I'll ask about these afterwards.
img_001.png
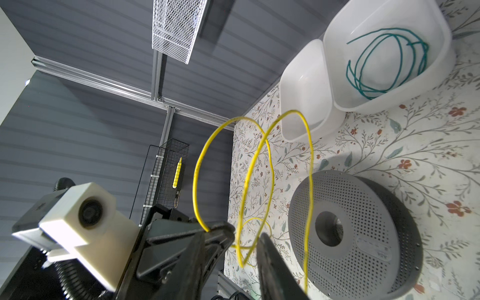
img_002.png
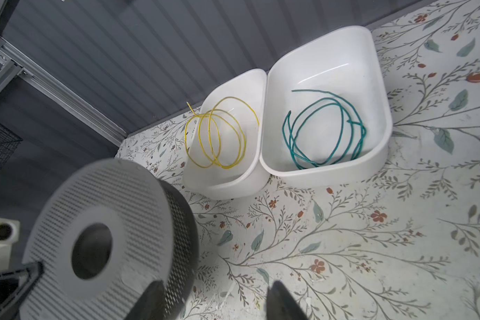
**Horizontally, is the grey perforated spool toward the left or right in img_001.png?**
right

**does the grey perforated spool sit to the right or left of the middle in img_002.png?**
left

